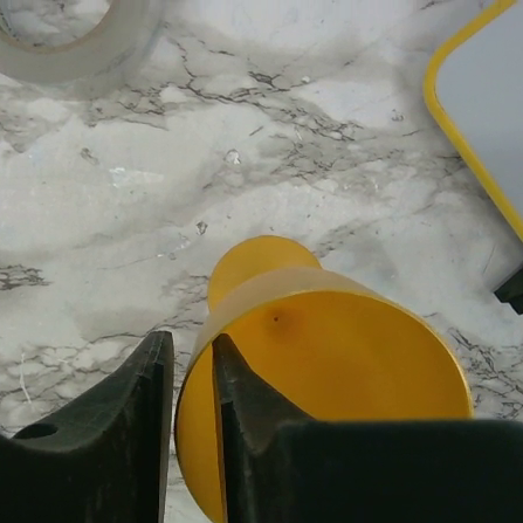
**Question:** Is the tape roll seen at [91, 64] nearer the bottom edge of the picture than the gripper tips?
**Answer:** no

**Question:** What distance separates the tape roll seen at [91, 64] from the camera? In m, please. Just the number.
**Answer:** 0.226

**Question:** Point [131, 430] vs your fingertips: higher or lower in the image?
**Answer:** lower

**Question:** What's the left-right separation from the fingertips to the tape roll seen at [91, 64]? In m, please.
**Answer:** left: 0.051

